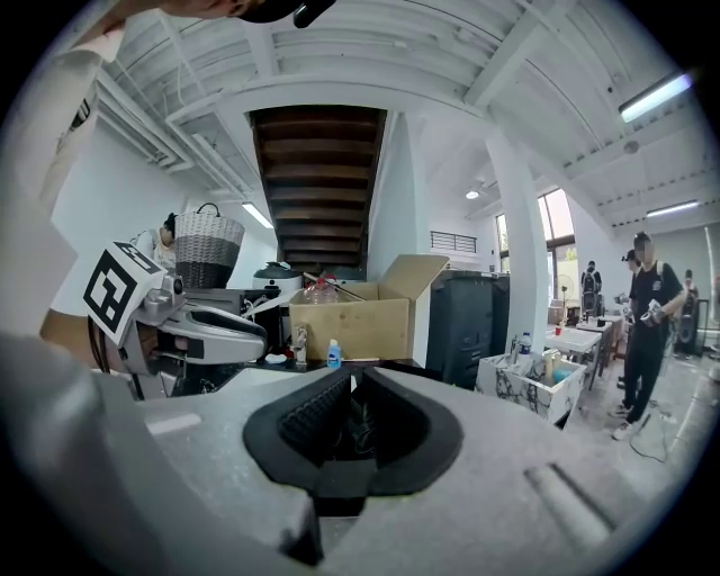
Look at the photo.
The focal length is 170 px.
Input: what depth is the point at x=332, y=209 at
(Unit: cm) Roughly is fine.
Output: Estimated at 206 cm.
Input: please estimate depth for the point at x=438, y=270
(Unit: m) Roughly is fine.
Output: Roughly 0.70 m.
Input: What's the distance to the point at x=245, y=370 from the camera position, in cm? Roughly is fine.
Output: 54 cm, roughly.
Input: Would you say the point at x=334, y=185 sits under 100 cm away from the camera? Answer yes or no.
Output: No.
